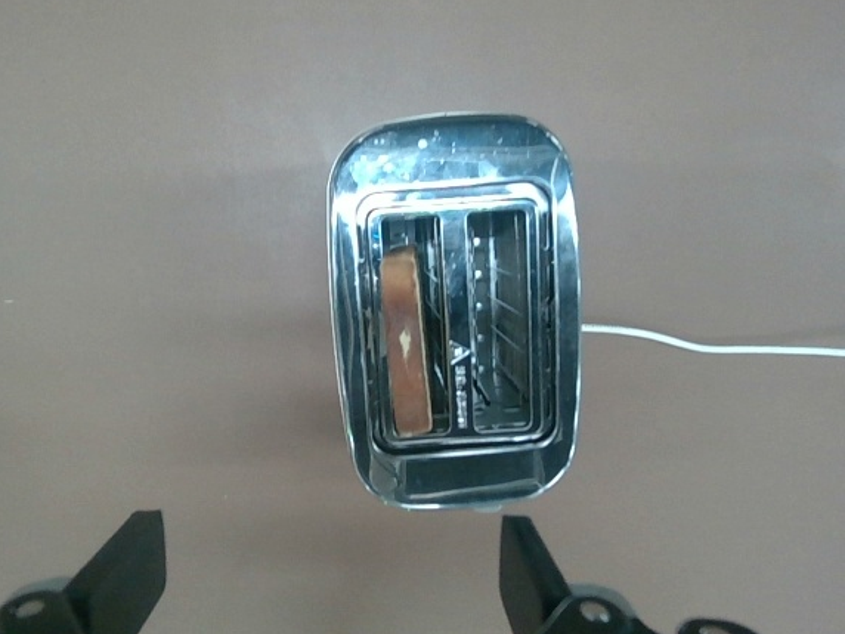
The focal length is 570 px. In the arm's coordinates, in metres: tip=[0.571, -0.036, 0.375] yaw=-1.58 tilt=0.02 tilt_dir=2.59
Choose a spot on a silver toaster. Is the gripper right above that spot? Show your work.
Silver toaster: pixel (452, 213)
Where the gripper would land: (359, 372)
Offset right in the picture ≈ 0.058 m
Offset up in the picture ≈ 0.097 m
Picture right, in the arm's axes = (cos(yaw), sin(yaw)) = (cos(-1.58), sin(-1.58)) = (-0.009, -1.000)
Picture up, in the arm's axes = (-sin(yaw), cos(yaw)) = (1.000, -0.009)
Move = offset right × picture right + offset up × picture up = 0.058 × (-0.009, -1.000) + 0.097 × (1.000, -0.009) = (0.096, -0.059) m
Goal = tip + move = (0.571, -0.036) + (0.096, -0.059) = (0.667, -0.095) m
Length of the move = √(0.096² + (-0.059)²) = 0.113 m
Lined up (within 0.02 m)? 0.113 ≥ 0.02, so no
